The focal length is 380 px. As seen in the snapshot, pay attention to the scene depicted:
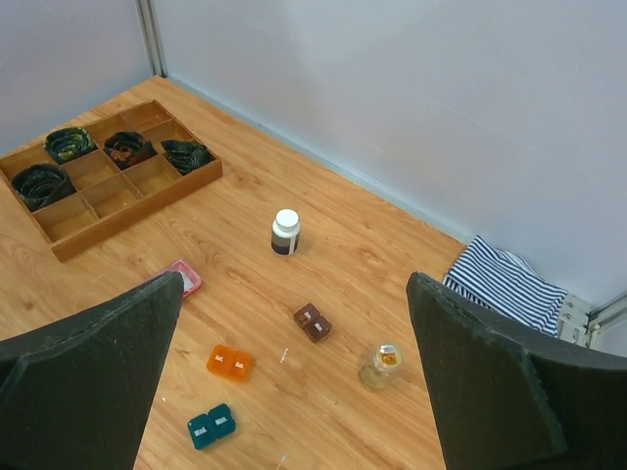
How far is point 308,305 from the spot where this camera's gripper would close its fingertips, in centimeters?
50.2

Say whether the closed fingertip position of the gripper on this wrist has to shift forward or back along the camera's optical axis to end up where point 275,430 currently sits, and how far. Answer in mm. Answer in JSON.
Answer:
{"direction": "forward", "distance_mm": 393}

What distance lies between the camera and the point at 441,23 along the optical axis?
58.8 centimetres

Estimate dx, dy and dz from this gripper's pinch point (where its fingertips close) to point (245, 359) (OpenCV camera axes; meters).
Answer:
(-0.092, 0.173, 0.426)

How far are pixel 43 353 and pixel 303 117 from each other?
0.840 meters

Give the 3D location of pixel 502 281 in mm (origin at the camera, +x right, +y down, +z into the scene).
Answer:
(356, 91, 706)

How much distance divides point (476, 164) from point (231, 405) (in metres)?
0.586

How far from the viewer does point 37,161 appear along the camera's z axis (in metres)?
0.763

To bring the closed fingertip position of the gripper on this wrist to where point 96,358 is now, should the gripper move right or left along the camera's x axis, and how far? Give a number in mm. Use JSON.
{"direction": "left", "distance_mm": 45}

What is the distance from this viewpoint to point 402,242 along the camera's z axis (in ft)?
2.540

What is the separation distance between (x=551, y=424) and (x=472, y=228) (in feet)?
2.602

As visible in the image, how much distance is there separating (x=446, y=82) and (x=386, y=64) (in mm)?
112

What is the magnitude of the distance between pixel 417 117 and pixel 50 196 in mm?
676

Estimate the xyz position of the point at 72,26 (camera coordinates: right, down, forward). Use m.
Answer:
(-0.511, -0.442, 0.810)

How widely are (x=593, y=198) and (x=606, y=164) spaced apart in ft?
0.215

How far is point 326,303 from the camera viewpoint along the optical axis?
673mm

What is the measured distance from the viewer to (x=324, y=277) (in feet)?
2.307

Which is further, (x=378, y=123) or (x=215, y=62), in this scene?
(x=215, y=62)

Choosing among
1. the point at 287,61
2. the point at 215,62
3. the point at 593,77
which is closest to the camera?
the point at 593,77

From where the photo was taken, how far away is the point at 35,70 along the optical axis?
792 millimetres

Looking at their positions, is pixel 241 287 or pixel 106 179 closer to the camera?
pixel 241 287

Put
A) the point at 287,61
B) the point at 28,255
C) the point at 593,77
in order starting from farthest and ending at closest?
the point at 287,61
the point at 28,255
the point at 593,77

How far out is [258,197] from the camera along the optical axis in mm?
800

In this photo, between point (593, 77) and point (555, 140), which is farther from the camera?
point (555, 140)

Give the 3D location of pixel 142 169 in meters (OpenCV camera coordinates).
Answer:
(-0.337, -0.126, 0.761)

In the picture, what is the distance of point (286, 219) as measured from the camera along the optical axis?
66.2cm

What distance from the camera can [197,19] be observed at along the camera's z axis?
85.7cm
